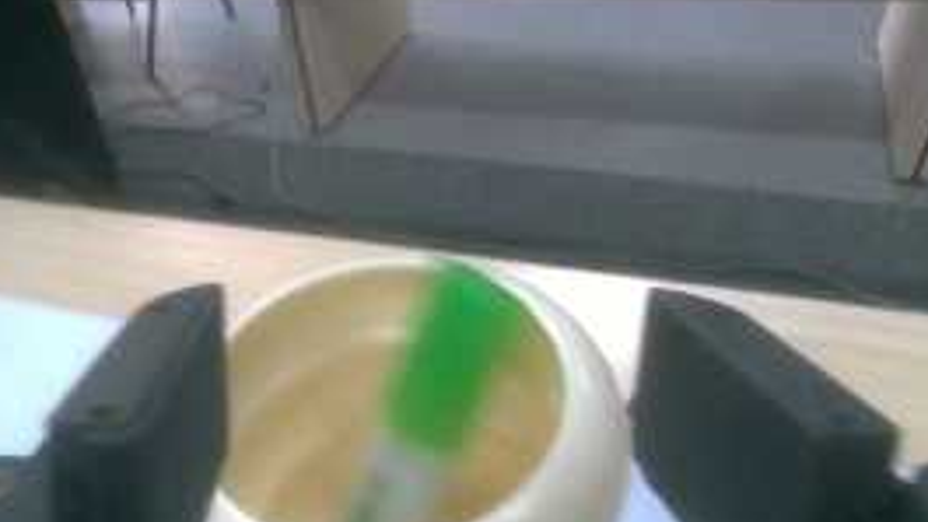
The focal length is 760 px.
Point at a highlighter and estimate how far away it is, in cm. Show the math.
Pixel: (471, 320)
Edges: (385, 396), (476, 433)
Apparent span = √((476 − 385)² + (433 − 396)²) = 98 px
True span ≈ 2.3 cm
Depth = focal length × true span ÷ apparent span = 760 × 2.3 ÷ 98 = 17.8 cm
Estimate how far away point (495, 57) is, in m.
1.893
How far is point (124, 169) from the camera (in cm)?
177.1
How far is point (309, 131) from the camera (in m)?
1.738
